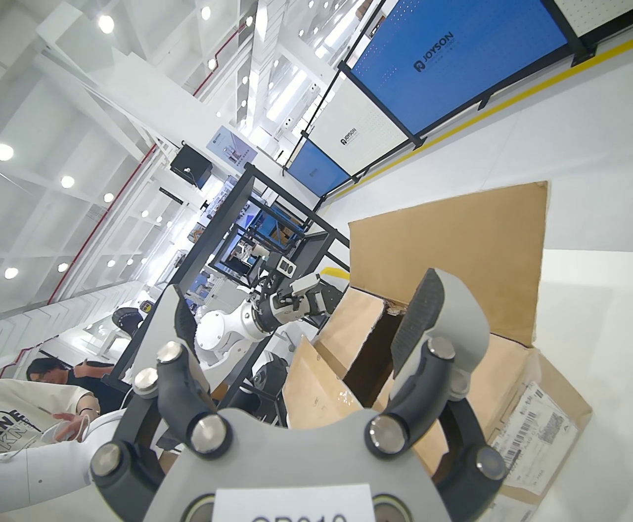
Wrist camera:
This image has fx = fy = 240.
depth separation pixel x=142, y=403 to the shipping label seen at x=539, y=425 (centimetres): 11
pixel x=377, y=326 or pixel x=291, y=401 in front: pixel x=377, y=326
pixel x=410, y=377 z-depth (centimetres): 7
